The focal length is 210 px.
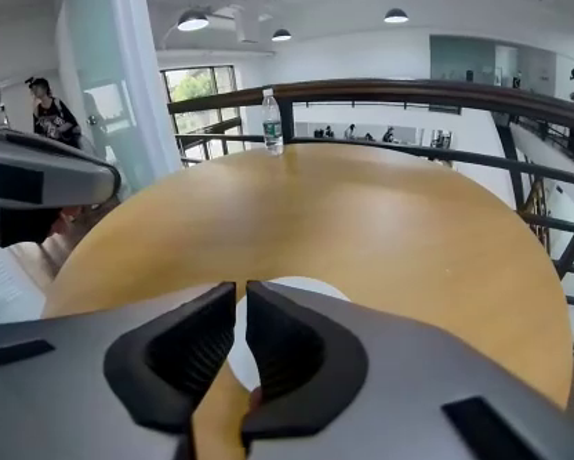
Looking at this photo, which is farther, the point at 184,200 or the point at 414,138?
the point at 414,138

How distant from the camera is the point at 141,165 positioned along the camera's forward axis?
1031 millimetres

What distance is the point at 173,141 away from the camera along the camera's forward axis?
1.029 metres

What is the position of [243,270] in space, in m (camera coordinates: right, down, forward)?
(-0.065, 0.062, 0.319)

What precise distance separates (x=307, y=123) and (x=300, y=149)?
5833 mm

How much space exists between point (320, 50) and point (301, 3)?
142.2cm

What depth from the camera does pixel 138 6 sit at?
48.7 centimetres

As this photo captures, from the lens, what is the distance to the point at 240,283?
29.8 cm

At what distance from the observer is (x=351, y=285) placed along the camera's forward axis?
0.293m

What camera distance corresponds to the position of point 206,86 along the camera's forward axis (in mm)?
4381

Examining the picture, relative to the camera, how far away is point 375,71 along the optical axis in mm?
4482

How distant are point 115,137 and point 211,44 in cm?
427.0

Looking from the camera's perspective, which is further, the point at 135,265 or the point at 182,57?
the point at 182,57

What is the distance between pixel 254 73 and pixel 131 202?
668.0 cm

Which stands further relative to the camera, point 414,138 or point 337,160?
point 414,138

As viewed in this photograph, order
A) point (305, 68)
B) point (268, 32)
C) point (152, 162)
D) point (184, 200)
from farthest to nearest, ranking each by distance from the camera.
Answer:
1. point (305, 68)
2. point (268, 32)
3. point (152, 162)
4. point (184, 200)

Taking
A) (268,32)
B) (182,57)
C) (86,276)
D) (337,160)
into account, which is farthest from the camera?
(268,32)

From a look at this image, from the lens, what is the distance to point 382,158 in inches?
24.41

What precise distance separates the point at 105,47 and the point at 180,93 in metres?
4.365

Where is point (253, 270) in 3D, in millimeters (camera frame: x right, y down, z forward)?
(-50, 62, 319)

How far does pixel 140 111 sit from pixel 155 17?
375.4cm

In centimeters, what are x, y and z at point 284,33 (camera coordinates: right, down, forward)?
(18.5, -488.8, 385.1)

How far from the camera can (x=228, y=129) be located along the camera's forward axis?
16.652 feet
